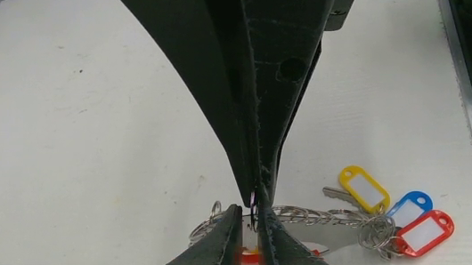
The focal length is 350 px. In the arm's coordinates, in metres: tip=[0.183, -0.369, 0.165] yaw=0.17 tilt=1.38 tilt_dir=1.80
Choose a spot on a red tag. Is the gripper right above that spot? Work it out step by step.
Red tag: at (422, 235)
Spot straight below the gripper: (251, 212)
Gap right in the picture ≈ 0.085 m
Gap up in the picture ≈ 0.024 m, after correcting for the viewing angle (in raw pixels, the point is below the landing spot)
Picture right, in the arm's axes = (cos(yaw), sin(yaw)) = (cos(0.17), sin(0.17)) = (0.986, 0.169)
Picture up, in the arm's axes = (-sin(yaw), cos(yaw)) = (-0.169, 0.986)
Move = gap right × picture right + gap up × picture up = 0.085 × (0.986, 0.169) + 0.024 × (-0.169, 0.986) = (0.080, 0.038) m
Target = tip + move = (0.183, -0.369) + (0.080, 0.038) = (0.263, -0.331) m
Length of the move = √(0.080² + 0.038²) = 0.089 m
Lined up (within 0.02 m)? 0.089 ≥ 0.02, so no
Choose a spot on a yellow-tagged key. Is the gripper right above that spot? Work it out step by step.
Yellow-tagged key: at (356, 181)
Spot straight below the gripper: (251, 212)
Gap right in the picture ≈ 0.045 m
Gap up in the picture ≈ 0.073 m
Picture right, in the arm's axes = (cos(yaw), sin(yaw)) = (cos(0.17), sin(0.17)) = (0.986, 0.169)
Picture up, in the arm's axes = (-sin(yaw), cos(yaw)) = (-0.169, 0.986)
Move = gap right × picture right + gap up × picture up = 0.045 × (0.986, 0.169) + 0.073 × (-0.169, 0.986) = (0.032, 0.080) m
Target = tip + move = (0.183, -0.369) + (0.032, 0.080) = (0.215, -0.289) m
Length of the move = √(0.032² + 0.080²) = 0.086 m
Lined up (within 0.02 m)? 0.086 ≥ 0.02, so no
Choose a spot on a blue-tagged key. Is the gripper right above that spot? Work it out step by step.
Blue-tagged key: at (414, 204)
Spot straight below the gripper: (251, 212)
Gap right in the picture ≈ 0.086 m
Gap up in the picture ≈ 0.049 m
Picture right, in the arm's axes = (cos(yaw), sin(yaw)) = (cos(0.17), sin(0.17)) = (0.986, 0.169)
Picture up, in the arm's axes = (-sin(yaw), cos(yaw)) = (-0.169, 0.986)
Move = gap right × picture right + gap up × picture up = 0.086 × (0.986, 0.169) + 0.049 × (-0.169, 0.986) = (0.077, 0.063) m
Target = tip + move = (0.183, -0.369) + (0.077, 0.063) = (0.260, -0.306) m
Length of the move = √(0.077² + 0.063²) = 0.099 m
Lined up (within 0.02 m)? 0.099 ≥ 0.02, so no
